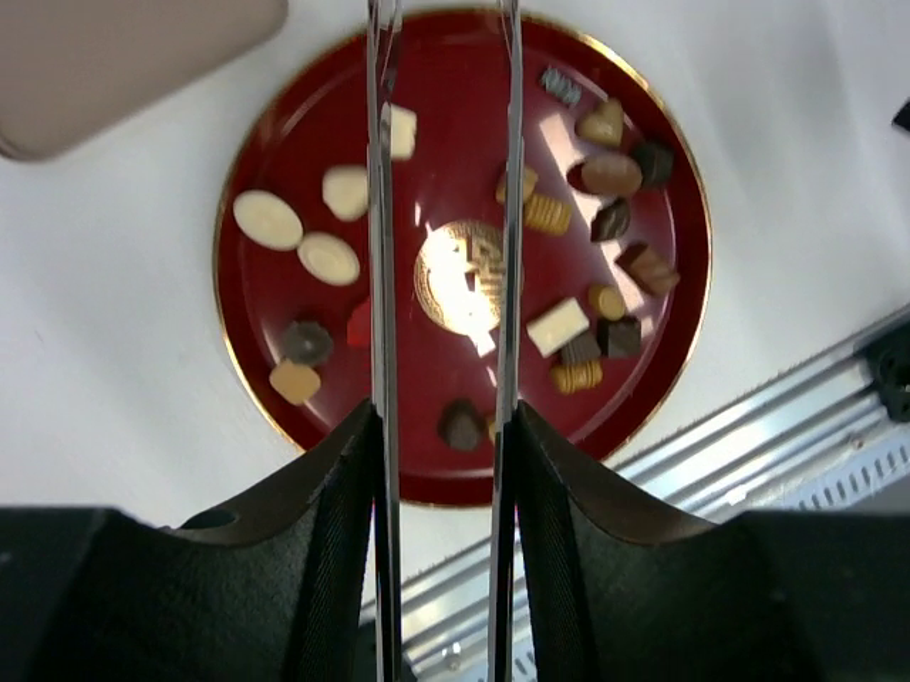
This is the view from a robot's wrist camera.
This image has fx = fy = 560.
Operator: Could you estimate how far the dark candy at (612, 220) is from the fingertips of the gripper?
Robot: 9.5 in
